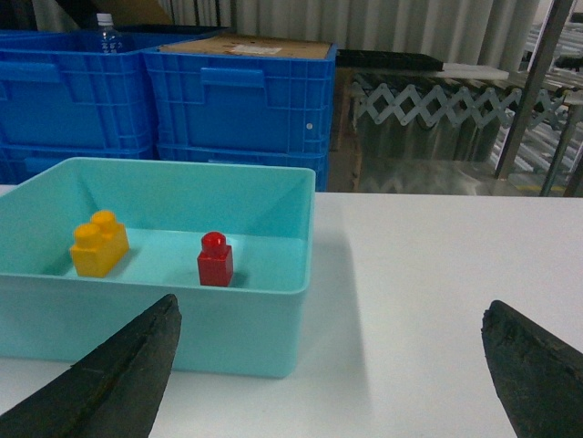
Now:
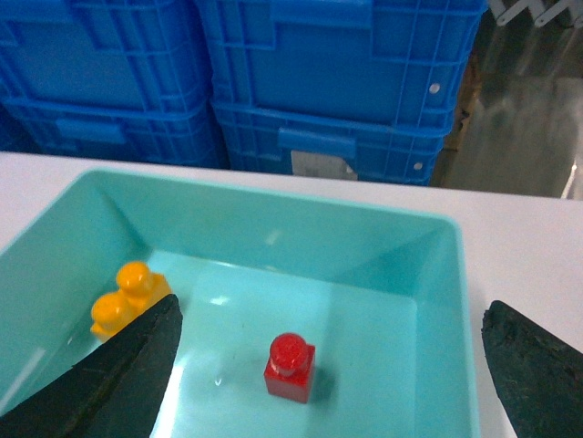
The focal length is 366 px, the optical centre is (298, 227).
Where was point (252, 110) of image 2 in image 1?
[188, 148]
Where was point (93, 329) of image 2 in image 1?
[71, 250]
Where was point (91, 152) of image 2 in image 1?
hidden
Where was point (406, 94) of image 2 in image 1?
[292, 130]
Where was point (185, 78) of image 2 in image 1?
[138, 123]
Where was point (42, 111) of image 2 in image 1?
[13, 153]
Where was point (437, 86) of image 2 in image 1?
[311, 124]
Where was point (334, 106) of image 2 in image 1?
[246, 142]
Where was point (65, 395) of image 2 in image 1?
on the gripper
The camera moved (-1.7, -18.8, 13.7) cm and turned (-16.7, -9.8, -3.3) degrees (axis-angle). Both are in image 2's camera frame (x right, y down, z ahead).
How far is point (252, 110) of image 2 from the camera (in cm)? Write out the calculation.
Match in image 1: (188, 148)
Lens distortion: small
With the camera's turn undone = (188, 148) rotated by (16.7, 9.8, 3.3) degrees = (254, 25)
Disparity in y = 25 - 110 = -85 px
Pixels from centre = 25 - 227 = -202 px
Depth = (focal length * move down - pixels from centre * move ahead) / disparity = (366 * (-18.8) - (-202) * 13.7) / (-85) = (-6880.8 - (-2767.4)) / (-85) = -4113.4 / (-85) = 48.4 cm
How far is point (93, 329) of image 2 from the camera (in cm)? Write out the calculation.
Match in image 1: (71, 250)
Lens distortion: small
With the camera's turn undone = (71, 250) rotated by (16.7, 9.8, 3.3) degrees = (147, 133)
Disparity in y = 133 - 329 = -196 px
Pixels from centre = 133 - 227 = -94 px
Depth = (focal length * move down - pixels from centre * move ahead) / disparity = (366 * (-18.8) - (-94) * 13.7) / (-196) = (-6880.8 - (-1287.8)) / (-196) = -5593 / (-196) = 28.5 cm
